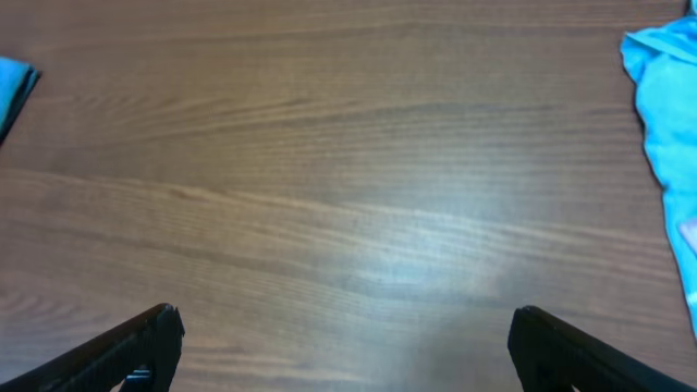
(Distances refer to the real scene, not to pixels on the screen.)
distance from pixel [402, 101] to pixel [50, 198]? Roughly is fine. That's roughly 49 centimeters.
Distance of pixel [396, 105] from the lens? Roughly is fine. About 39 centimeters from the camera.
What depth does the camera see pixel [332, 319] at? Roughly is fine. 35 centimeters.
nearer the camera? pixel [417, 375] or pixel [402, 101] It looks like pixel [417, 375] is nearer.
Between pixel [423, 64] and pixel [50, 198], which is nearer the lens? Pixel [423, 64], I think.
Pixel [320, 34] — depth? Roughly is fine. Looks like 44 centimeters.
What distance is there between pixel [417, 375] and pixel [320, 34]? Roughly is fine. roughly 39 centimeters
